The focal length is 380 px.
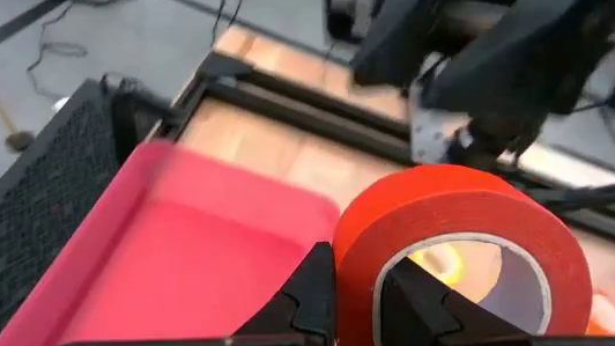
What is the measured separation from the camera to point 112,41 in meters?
1.656

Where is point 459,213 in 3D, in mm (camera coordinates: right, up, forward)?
(33, -9, 79)

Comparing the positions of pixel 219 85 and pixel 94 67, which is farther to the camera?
pixel 94 67

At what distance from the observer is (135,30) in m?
1.746

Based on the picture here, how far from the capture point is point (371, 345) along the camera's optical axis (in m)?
0.086

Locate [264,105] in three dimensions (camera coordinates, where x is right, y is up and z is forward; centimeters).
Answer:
(-5.2, 8.1, 46.0)

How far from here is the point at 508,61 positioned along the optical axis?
0.122 meters

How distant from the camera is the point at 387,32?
128 mm

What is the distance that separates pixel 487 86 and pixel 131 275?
0.944ft

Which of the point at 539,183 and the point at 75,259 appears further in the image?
the point at 539,183

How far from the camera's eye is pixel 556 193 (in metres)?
0.503

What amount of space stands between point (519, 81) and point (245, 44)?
0.463 meters

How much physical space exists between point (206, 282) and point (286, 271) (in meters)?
0.071

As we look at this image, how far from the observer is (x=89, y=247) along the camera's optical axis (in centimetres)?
26.8

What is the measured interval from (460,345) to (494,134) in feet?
1.374

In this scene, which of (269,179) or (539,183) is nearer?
(269,179)

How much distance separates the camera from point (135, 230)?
32.4cm
